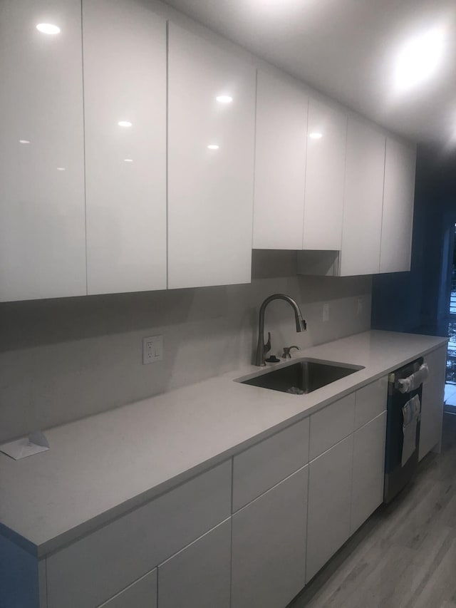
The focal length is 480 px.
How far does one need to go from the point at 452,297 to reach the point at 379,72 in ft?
11.1

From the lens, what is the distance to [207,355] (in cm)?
230

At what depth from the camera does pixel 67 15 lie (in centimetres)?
125

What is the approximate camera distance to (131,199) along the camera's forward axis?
1465 mm

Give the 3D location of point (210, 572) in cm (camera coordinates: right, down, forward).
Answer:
(-5, 82, 146)

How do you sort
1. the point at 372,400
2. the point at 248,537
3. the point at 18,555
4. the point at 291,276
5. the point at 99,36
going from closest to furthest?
1. the point at 18,555
2. the point at 99,36
3. the point at 248,537
4. the point at 372,400
5. the point at 291,276

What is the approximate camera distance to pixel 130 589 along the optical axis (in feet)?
3.99

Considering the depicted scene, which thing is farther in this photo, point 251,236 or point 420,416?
point 420,416

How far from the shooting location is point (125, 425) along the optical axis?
5.52 ft

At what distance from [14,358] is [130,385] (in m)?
0.52

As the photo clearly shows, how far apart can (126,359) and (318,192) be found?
50.6 inches

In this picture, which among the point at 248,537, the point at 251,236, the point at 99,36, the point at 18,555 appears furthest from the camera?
the point at 251,236

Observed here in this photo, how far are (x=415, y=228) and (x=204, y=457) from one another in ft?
13.3

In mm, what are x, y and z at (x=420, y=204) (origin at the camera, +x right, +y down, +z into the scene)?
(1939, -1003, 4836)

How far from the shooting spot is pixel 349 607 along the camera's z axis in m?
2.04

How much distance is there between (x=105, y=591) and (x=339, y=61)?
6.77 ft

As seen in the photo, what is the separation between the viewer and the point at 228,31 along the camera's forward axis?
1.75 m

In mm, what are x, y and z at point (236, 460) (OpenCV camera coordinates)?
(26, 500, 1541)

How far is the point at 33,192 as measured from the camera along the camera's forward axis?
1209mm

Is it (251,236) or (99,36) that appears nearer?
(99,36)

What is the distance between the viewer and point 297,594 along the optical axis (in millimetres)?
2029

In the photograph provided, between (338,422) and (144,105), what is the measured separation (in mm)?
1514
